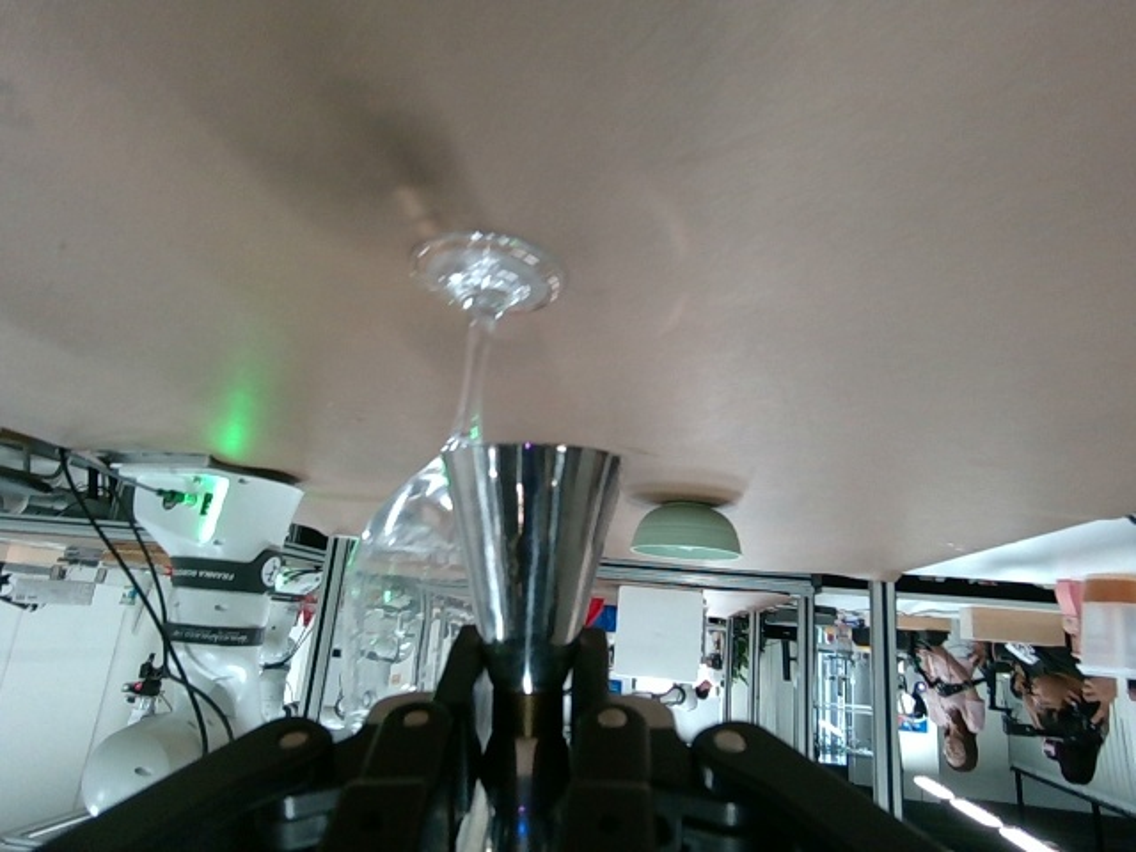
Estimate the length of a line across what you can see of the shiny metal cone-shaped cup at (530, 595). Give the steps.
Actual size ≈ 5.1 cm
Opposite edges: (530, 444), (530, 693)
Apparent size = 693 - 444 = 249 px
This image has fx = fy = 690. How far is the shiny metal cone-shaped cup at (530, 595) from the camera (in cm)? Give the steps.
Distance from the camera = focal length * actual size / apparent size = 690 * 5.1 / 249 = 14.1 cm
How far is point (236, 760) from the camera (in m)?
0.106
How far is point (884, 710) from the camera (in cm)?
129.9
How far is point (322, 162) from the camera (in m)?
0.247
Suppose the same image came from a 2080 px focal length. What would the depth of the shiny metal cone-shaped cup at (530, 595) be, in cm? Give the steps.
Distance from the camera = focal length * actual size / apparent size = 2080 * 5.1 / 249 = 42.6 cm
